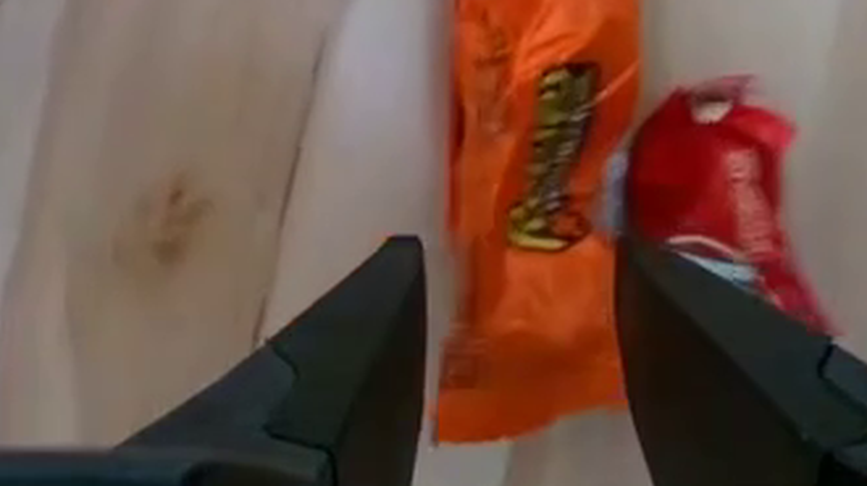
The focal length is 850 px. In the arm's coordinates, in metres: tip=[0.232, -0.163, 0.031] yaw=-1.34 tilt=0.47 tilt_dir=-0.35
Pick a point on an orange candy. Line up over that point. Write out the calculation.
Orange candy: at (539, 221)
Going straight down, the gripper lands at: (487, 257)
Gap right in the picture ≈ 0.008 m
Gap up in the picture ≈ 0.005 m
Picture right, in the arm's axes = (cos(yaw), sin(yaw)) = (cos(-1.34), sin(-1.34)) = (0.229, -0.973)
Picture up, in the arm's axes = (-sin(yaw), cos(yaw)) = (0.973, 0.229)
Move = gap right × picture right + gap up × picture up = 0.008 × (0.229, -0.973) + 0.005 × (0.973, 0.229) = (0.007, -0.007) m
New position = tip + move = (0.232, -0.163) + (0.007, -0.007) = (0.239, -0.170) m
Distance to move = √(0.007² + (-0.007)²) = 0.010 m
Lined up already (within 0.02 m)? 0.010 < 0.02, so yes
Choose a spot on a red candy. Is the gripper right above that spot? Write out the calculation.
Red candy: at (715, 182)
Going straight down, the gripper lands at: (487, 257)
Gap right in the picture ≈ 0.036 m
Gap up in the picture ≈ 0.011 m
Picture right, in the arm's axes = (cos(yaw), sin(yaw)) = (cos(-1.34), sin(-1.34)) = (0.229, -0.973)
Picture up, in the arm's axes = (-sin(yaw), cos(yaw)) = (0.973, 0.229)
Move = gap right × picture right + gap up × picture up = 0.036 × (0.229, -0.973) + 0.011 × (0.973, 0.229) = (0.019, -0.033) m
New position = tip + move = (0.232, -0.163) + (0.019, -0.033) = (0.251, -0.196) m
Distance to move = √(0.019² + (-0.033)²) = 0.038 m
Lined up (within 0.02 m)? 0.038 ≥ 0.02, so no
